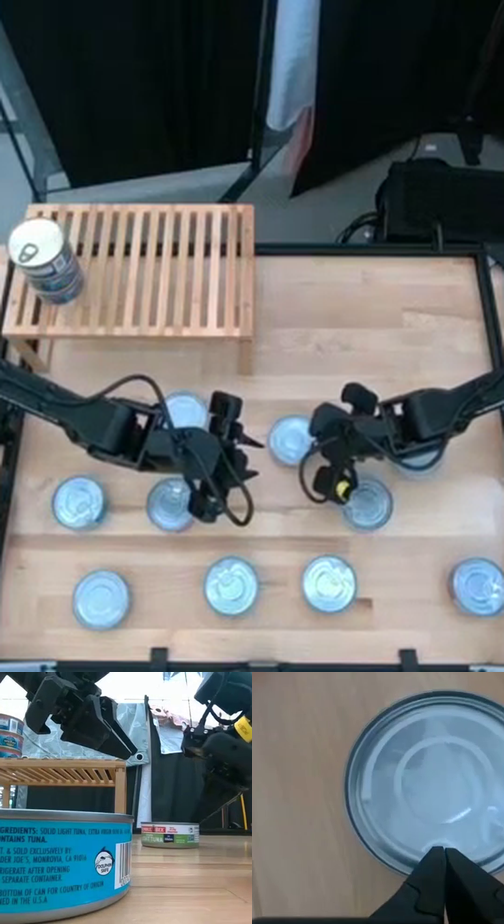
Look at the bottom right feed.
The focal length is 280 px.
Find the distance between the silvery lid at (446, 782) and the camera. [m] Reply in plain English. From where the picture was taken, the silvery lid at (446, 782) is about 0.113 m away.
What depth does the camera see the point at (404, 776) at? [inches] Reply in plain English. The camera sees the point at (404, 776) at a depth of 4.6 in.
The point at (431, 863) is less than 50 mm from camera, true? nope
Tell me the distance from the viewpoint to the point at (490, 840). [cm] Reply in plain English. The point at (490, 840) lies at roughly 10.6 cm from the camera.
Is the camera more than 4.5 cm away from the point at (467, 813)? yep
